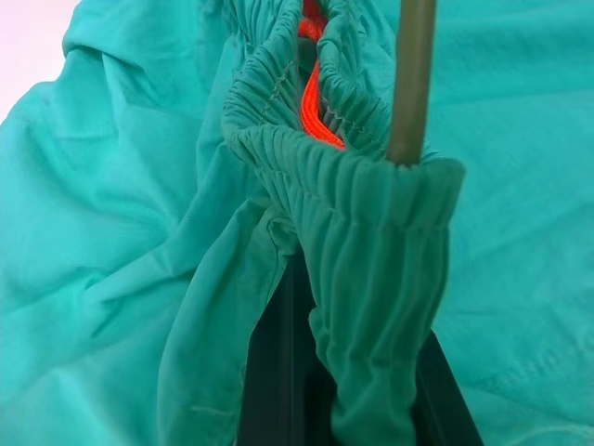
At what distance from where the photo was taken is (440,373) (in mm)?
60

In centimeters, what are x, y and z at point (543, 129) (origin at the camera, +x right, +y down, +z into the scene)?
(8.8, -3.4, 12.9)

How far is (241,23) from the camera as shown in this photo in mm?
124

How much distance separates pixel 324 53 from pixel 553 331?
0.350 ft

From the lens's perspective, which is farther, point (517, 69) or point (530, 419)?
point (517, 69)

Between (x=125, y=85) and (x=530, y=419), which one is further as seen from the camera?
(x=125, y=85)

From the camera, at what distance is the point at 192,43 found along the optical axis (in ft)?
0.461

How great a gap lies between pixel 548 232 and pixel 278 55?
10.3 cm

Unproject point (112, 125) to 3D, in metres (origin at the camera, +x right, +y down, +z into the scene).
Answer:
(-0.069, -0.037, 0.136)

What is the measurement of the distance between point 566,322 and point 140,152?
148mm

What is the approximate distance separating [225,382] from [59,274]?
2.78 inches

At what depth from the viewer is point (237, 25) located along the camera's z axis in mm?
127

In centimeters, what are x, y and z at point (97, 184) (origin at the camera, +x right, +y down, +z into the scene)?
(-7.0, -1.4, 12.7)

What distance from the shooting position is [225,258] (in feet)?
0.299

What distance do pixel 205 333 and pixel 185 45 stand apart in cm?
11.2

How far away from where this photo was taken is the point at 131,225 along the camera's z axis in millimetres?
119

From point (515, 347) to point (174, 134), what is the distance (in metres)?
0.133

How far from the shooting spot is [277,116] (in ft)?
0.310

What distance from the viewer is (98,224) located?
0.120 m

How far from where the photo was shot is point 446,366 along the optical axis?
0.202ft
